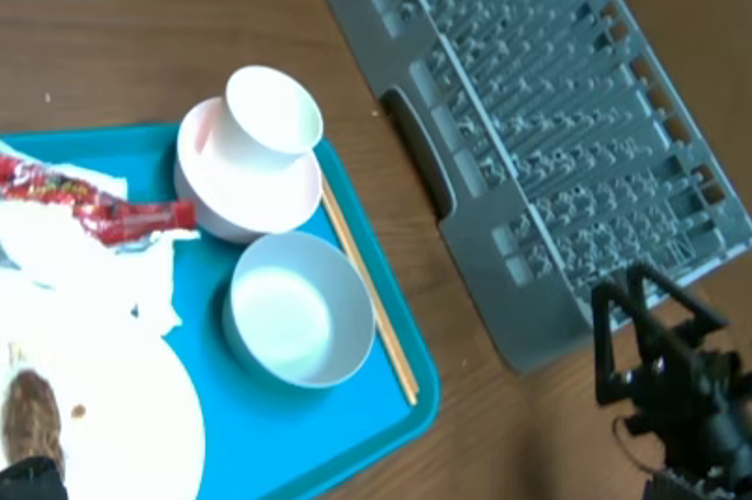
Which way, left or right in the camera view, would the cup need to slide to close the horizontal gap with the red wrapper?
Left

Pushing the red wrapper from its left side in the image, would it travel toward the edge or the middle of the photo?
The middle

